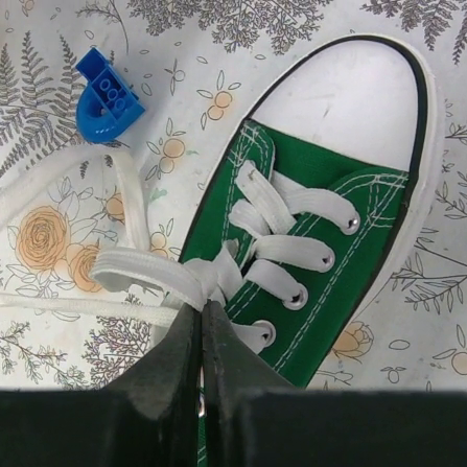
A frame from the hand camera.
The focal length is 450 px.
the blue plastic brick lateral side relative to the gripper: Left
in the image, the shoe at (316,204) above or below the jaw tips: Above
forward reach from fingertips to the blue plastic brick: 136 millimeters
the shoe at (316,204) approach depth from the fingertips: 36 millimeters
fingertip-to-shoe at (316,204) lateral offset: Right 40 millimeters
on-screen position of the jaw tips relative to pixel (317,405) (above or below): Above
